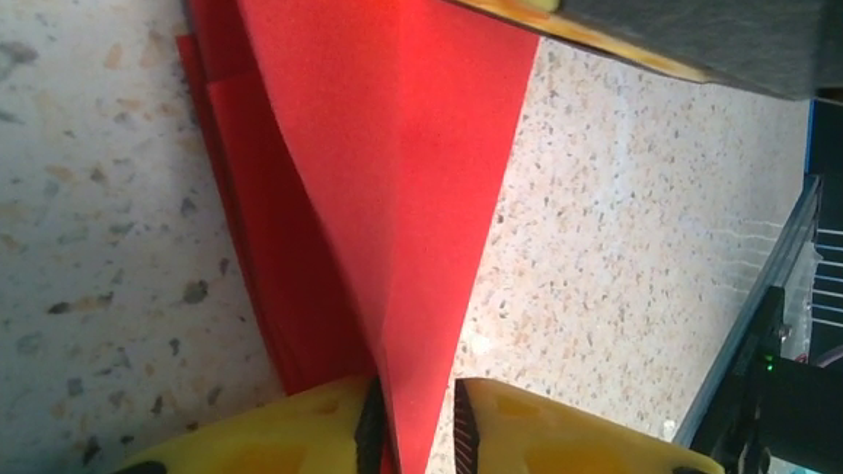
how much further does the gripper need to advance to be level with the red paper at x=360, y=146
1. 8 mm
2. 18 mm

2.

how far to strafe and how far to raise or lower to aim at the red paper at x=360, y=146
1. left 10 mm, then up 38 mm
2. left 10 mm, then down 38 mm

1.

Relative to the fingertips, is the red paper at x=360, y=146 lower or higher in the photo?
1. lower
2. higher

2.

